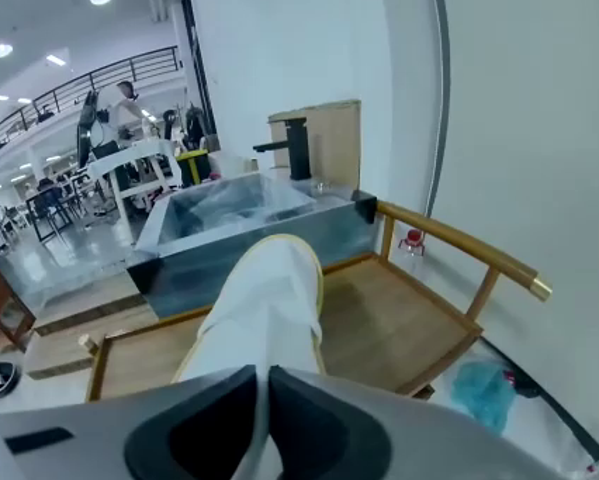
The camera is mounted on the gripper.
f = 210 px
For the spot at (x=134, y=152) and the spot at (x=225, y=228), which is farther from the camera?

the spot at (x=134, y=152)

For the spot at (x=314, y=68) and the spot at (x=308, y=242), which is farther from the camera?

the spot at (x=314, y=68)

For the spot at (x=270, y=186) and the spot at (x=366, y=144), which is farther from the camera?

the spot at (x=270, y=186)

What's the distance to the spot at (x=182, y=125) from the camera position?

431 centimeters

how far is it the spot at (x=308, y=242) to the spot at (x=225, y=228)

17 centimeters

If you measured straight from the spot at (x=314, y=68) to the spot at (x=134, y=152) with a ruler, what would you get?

143 centimeters

